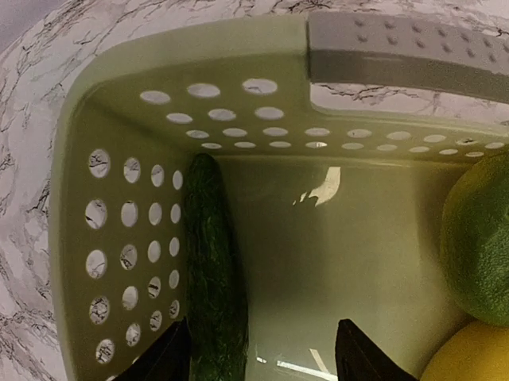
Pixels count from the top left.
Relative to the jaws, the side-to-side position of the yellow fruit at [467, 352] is 3.6 inches right.
